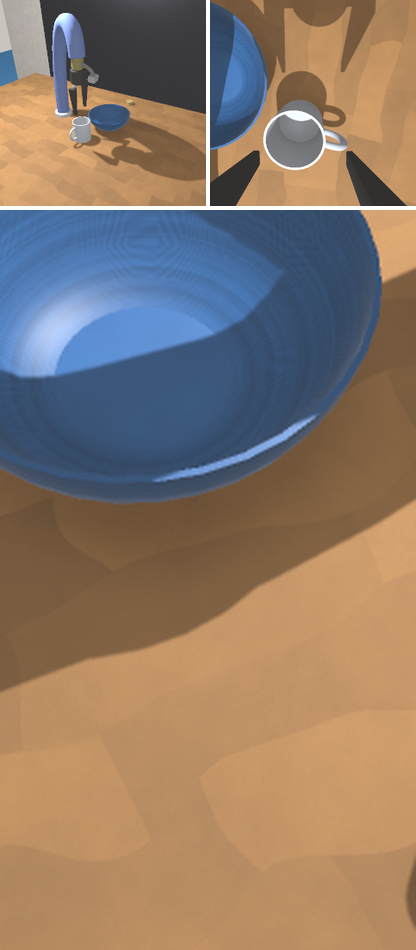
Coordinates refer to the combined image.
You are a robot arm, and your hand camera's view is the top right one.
<question>the depth at the mug at (299,136)? [centimetres]</question>
<answer>30.1</answer>
<question>I'd like the distance from the camera to the bowl at (212,76). [centimetres]</question>
<answer>28.5</answer>
<question>Give an estimate of the distance between the surface at (321,5) and the bowl at (212,76). [centimetres]</question>
<answer>20.9</answer>
<question>For this image, is the camera closer to the surface at (345,195) or not, when compared with the surface at (372,5)?</question>
<answer>nope</answer>
